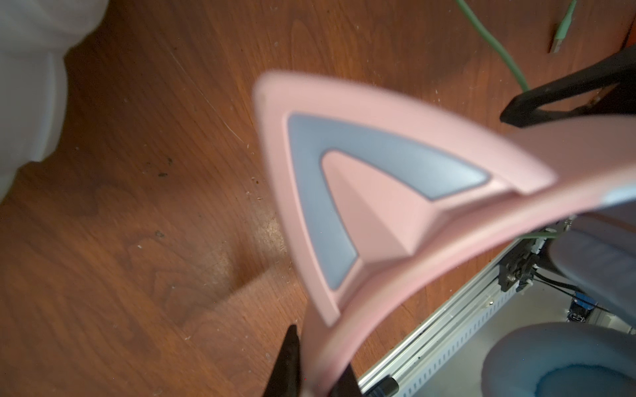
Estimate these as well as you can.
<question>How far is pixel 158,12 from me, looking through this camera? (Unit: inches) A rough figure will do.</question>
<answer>4 inches.</answer>
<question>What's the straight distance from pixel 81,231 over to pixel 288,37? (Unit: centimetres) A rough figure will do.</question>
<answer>15 centimetres.</answer>
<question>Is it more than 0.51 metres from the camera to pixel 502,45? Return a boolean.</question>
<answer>False</answer>
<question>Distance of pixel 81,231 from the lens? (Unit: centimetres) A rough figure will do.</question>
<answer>12 centimetres.</answer>
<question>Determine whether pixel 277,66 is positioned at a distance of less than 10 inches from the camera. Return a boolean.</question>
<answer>True</answer>
